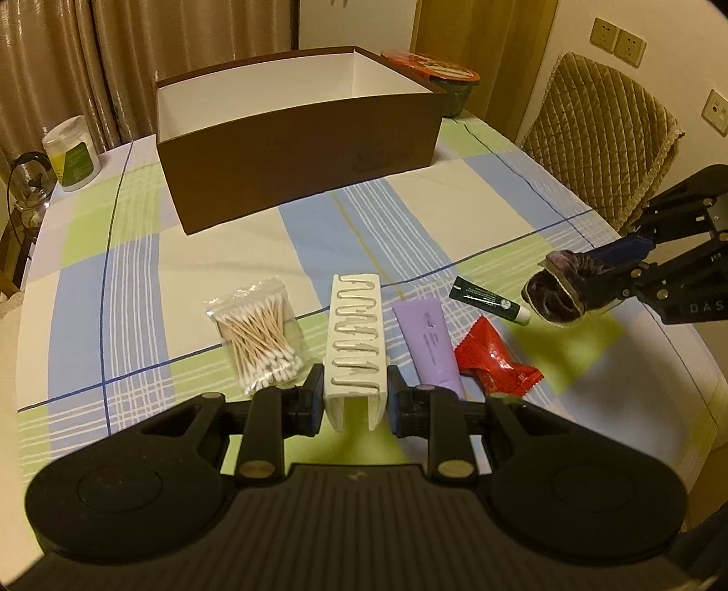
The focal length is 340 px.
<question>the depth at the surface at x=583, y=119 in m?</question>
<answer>0.682 metres</answer>
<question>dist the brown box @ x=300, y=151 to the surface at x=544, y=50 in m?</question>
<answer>0.940 metres</answer>
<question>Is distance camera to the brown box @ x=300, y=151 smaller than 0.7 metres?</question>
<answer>Yes</answer>
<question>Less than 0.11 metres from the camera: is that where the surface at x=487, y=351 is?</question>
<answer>No</answer>
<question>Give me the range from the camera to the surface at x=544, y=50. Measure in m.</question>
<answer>0.719 metres</answer>
